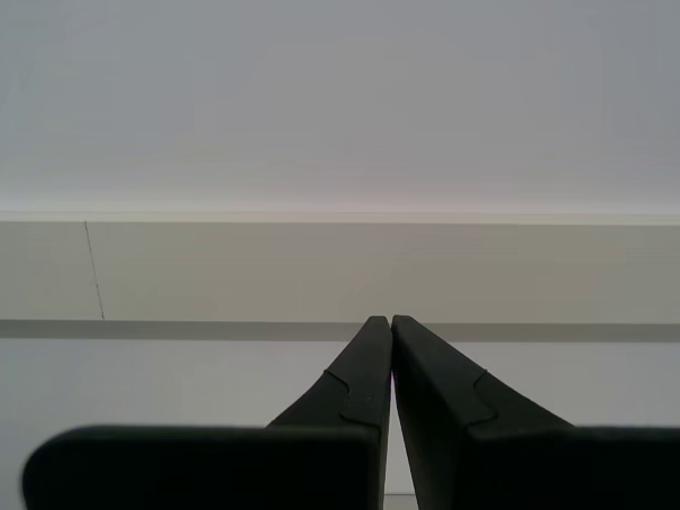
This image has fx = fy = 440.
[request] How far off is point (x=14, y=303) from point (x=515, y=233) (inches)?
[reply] 24.1 inches
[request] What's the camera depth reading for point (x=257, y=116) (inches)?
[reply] 19.0 inches
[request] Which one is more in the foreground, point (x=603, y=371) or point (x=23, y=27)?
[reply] point (x=23, y=27)
